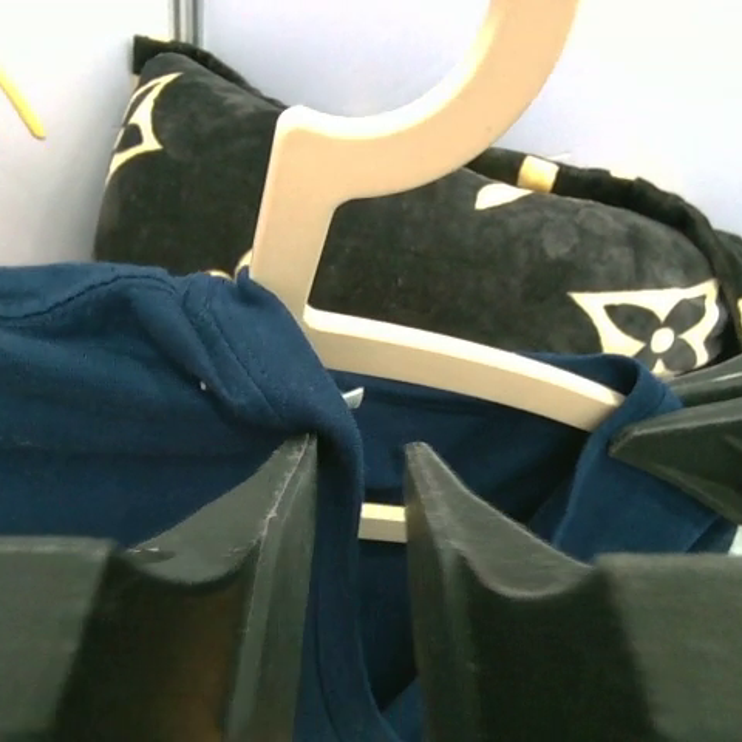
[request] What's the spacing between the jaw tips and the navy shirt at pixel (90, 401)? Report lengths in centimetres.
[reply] ~6.3 cm
